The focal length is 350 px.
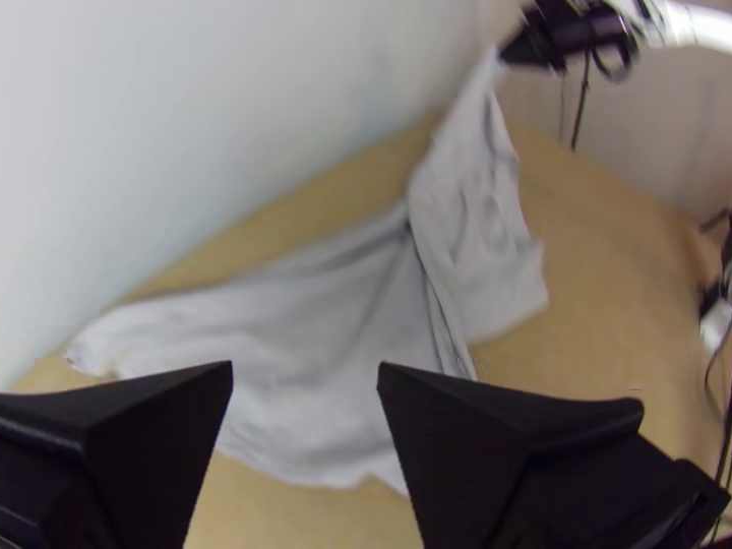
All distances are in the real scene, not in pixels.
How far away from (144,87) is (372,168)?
0.397 metres

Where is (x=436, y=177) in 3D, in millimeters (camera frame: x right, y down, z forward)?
(120, -159, 560)

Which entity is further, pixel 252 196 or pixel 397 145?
pixel 397 145

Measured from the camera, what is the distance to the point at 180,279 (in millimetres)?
431

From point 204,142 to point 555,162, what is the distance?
0.657 meters

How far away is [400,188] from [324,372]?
1.099 ft

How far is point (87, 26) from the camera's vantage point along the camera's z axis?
216 mm

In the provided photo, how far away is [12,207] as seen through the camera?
23.8cm

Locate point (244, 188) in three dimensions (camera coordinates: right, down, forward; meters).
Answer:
(-0.185, -0.135, 0.511)

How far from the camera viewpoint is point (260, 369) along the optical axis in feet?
1.125

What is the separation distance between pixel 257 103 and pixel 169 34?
17.5 centimetres

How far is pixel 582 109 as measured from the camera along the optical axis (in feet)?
4.252

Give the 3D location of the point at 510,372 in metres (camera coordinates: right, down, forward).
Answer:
(0.154, 0.100, 0.335)

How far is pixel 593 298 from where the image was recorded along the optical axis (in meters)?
0.396

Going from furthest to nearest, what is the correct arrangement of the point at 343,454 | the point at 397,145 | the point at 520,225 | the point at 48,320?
1. the point at 397,145
2. the point at 520,225
3. the point at 48,320
4. the point at 343,454

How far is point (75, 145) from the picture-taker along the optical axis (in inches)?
10.95

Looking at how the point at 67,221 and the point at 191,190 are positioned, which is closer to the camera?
the point at 67,221

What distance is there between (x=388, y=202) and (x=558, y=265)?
271mm

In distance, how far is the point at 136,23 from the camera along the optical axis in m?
0.260

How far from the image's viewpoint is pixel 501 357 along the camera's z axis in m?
0.349

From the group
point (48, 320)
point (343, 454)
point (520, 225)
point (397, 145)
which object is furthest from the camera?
point (397, 145)
